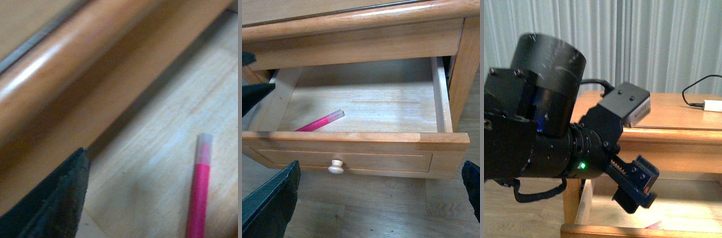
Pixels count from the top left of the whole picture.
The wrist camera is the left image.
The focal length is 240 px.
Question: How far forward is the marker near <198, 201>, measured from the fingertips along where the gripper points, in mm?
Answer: To be level with the marker near <198, 201>, the gripper must still advance 82 mm.

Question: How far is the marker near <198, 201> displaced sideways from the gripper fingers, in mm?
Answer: In the left-right direction, the marker near <198, 201> is displaced from the claw by 49 mm right.

